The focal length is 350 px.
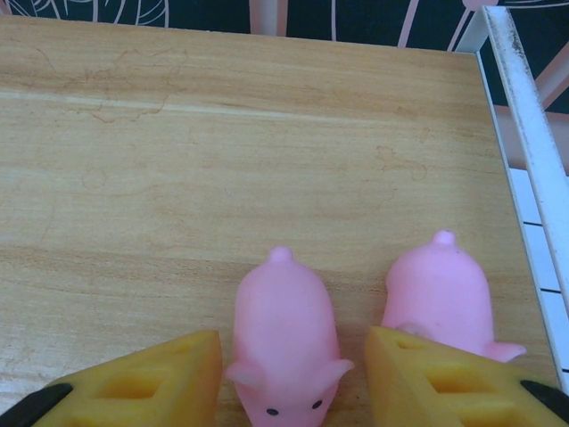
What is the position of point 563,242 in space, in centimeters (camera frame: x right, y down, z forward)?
(8.7, 0.9, 10.8)

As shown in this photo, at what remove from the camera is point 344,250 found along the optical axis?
12.9cm

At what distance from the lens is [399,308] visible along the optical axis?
0.099 meters

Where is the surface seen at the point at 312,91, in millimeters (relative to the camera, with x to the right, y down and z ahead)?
(13, -57, 164)

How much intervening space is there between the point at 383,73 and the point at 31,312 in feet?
0.573

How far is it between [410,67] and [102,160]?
0.489ft

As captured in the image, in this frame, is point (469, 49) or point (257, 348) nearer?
point (257, 348)

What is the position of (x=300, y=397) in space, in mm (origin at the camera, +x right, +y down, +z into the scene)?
(4, 44, 83)

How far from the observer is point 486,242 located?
0.435 ft

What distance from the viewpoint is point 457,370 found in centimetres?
6.9

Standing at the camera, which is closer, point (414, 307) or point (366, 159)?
point (414, 307)

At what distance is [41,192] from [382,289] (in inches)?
5.22

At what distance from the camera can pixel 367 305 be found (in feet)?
0.394

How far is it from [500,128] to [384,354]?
0.538 m

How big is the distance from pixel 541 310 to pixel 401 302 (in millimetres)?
61

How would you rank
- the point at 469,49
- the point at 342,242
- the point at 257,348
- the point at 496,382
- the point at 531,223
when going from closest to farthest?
the point at 496,382 → the point at 257,348 → the point at 342,242 → the point at 469,49 → the point at 531,223

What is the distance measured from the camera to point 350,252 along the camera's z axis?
0.129m

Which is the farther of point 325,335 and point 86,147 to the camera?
point 86,147

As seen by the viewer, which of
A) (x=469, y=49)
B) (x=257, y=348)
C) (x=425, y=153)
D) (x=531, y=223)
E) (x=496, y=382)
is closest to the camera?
(x=496, y=382)

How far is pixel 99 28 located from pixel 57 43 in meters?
0.021

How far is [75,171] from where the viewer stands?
13.9 cm

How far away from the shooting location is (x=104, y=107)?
155mm

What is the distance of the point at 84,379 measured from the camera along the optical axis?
65 mm
